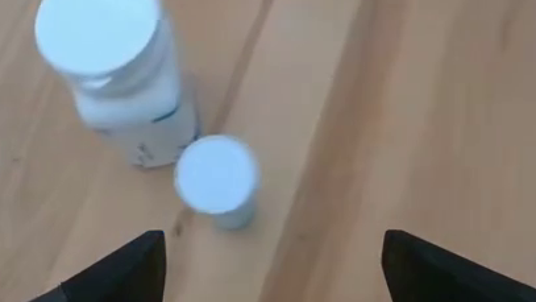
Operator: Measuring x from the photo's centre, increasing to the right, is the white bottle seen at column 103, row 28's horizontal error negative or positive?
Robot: negative
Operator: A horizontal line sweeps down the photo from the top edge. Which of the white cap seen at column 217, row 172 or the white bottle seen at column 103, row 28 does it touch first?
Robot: the white bottle
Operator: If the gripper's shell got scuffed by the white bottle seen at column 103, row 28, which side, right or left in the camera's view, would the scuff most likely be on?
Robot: left
